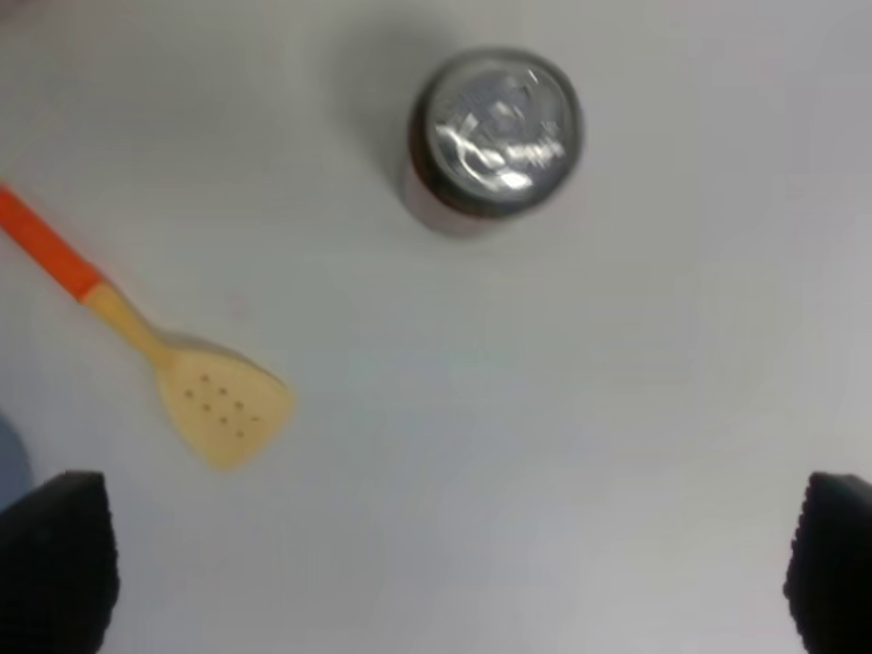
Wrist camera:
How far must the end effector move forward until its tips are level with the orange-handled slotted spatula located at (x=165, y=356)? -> Approx. 250 millimeters
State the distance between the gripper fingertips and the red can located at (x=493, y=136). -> Approx. 191 millimeters
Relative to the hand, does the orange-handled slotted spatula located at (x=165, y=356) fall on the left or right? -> Left
